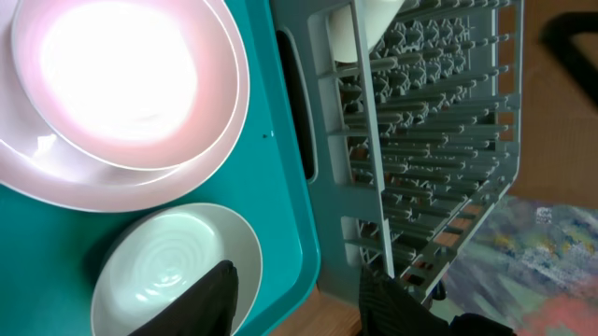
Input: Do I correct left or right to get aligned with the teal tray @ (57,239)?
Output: Left.
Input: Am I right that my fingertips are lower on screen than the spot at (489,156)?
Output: Yes.
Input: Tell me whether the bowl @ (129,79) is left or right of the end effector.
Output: Left.
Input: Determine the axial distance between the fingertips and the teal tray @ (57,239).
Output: 8.4 cm.
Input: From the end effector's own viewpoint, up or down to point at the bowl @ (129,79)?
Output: Up.
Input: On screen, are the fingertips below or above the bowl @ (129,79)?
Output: Below.
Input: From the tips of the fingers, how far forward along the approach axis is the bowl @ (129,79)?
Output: 14.5 cm.
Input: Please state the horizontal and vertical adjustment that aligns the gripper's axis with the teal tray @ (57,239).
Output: 15.6 cm to the left and 5.5 cm down.
